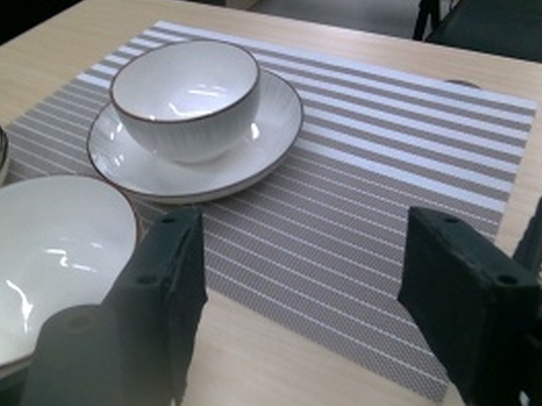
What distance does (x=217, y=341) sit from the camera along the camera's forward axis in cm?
27.1

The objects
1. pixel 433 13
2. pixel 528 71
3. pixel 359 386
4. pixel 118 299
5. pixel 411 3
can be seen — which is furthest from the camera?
pixel 411 3

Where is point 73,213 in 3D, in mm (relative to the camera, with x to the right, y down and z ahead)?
(-114, 6, 256)

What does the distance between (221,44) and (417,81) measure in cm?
19.7

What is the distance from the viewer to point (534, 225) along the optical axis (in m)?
0.161

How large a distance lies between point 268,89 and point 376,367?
263mm

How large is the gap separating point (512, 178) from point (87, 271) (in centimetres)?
30.8

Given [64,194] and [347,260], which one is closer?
[64,194]

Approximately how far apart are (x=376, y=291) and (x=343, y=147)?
0.144 metres

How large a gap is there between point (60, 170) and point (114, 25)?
11.17 inches

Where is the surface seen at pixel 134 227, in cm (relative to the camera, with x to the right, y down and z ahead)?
(-6.7, 1.2, 21.9)

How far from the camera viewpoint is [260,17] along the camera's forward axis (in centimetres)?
56.9

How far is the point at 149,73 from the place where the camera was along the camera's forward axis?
378 millimetres

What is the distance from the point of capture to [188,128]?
307mm

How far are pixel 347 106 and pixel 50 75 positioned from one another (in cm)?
34.5

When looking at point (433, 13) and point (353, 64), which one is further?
point (433, 13)

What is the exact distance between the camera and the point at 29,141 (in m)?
0.428

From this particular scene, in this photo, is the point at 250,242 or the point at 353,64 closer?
the point at 250,242

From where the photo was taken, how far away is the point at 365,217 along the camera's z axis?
1.078 feet

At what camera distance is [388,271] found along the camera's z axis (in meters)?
0.296

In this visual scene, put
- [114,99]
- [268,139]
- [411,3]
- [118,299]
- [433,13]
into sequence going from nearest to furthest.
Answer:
[118,299] < [114,99] < [268,139] < [433,13] < [411,3]

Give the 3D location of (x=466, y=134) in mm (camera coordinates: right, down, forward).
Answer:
(166, -58, 383)

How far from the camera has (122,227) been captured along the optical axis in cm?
24.3
